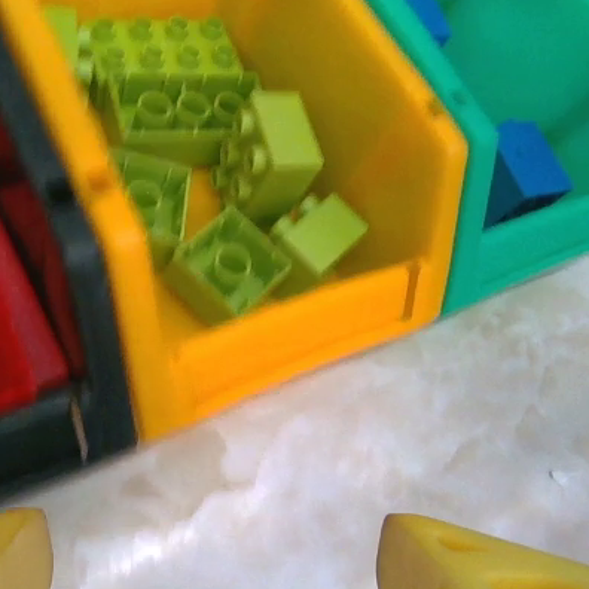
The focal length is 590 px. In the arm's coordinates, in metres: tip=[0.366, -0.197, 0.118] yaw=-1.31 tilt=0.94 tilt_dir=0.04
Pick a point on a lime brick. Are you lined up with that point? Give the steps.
Lime brick: at (225, 271)
Where the gripper would land, going straight down: (117, 574)
Gap right in the image ~ 0.027 m
Gap up in the image ~ 0.101 m
Image right, in the arm's axes = (cos(yaw), sin(yaw)) = (cos(-1.31), sin(-1.31)) = (0.258, -0.966)
Image up, in the arm's axes = (-sin(yaw), cos(yaw)) = (0.966, 0.258)
Move = gap right * image right + gap up * image up = 0.027 * (0.258, -0.966) + 0.101 * (0.966, 0.258) = (0.105, 0.000) m
Goal = tip + move = (0.366, -0.197) + (0.105, 0.000) = (0.471, -0.197) m
Length of the move = sqrt(0.105**2 + 0.000**2) = 0.105 m
Lined up (within 0.02 m)? 0.105 >= 0.02, so no
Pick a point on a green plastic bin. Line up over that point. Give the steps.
Green plastic bin: at (539, 51)
Where the gripper would land, going straight down: (117, 574)
Gap right in the image ~ 0.164 m
Gap up in the image ~ 0.219 m
Image right, in the arm's axes = (cos(yaw), sin(yaw)) = (cos(-1.31), sin(-1.31)) = (0.258, -0.966)
Image up, in the arm's axes = (-sin(yaw), cos(yaw)) = (0.966, 0.258)
Move = gap right * image right + gap up * image up = 0.164 * (0.258, -0.966) + 0.219 * (0.966, 0.258) = (0.254, -0.102) m
Goal = tip + move = (0.366, -0.197) + (0.254, -0.102) = (0.620, -0.299) m
Length of the move = sqrt(0.254**2 + (-0.102)**2) = 0.274 m
Lined up before the move (within 0.02 m)? 0.274 >= 0.02, so no
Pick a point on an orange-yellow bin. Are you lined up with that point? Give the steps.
Orange-yellow bin: at (301, 26)
Where the gripper would land, going straight down: (117, 574)
Gap right in the image ~ 0.043 m
Gap up in the image ~ 0.185 m
Image right, in the arm's axes = (cos(yaw), sin(yaw)) = (cos(-1.31), sin(-1.31)) = (0.258, -0.966)
Image up, in the arm's axes = (-sin(yaw), cos(yaw)) = (0.966, 0.258)
Move = gap right * image right + gap up * image up = 0.043 * (0.258, -0.966) + 0.185 * (0.966, 0.258) = (0.190, 0.006) m
Goal = tip + move = (0.366, -0.197) + (0.190, 0.006) = (0.556, -0.191) m
Length of the move = sqrt(0.190**2 + 0.006**2) = 0.190 m
Lined up (within 0.02 m)? 0.190 >= 0.02, so no
